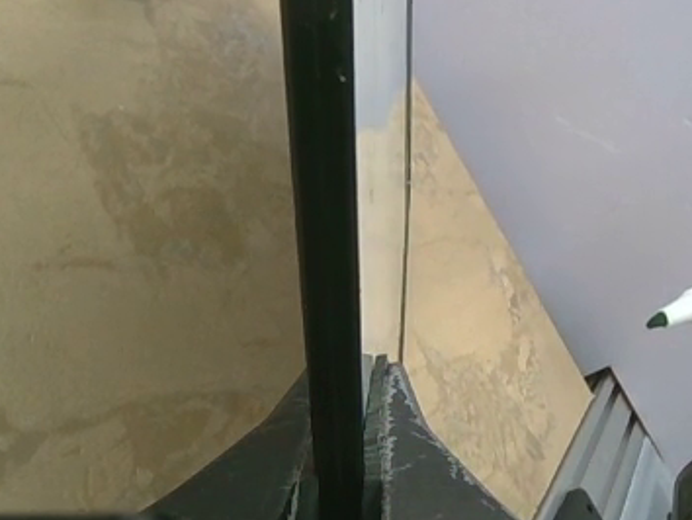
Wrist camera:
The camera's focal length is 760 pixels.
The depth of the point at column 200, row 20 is 43 cm.
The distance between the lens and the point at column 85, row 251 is 30 cm.
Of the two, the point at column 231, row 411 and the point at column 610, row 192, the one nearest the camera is the point at column 231, row 411.
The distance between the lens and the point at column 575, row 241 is 66 cm.
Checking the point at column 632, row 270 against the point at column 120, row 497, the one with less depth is the point at column 120, row 497.
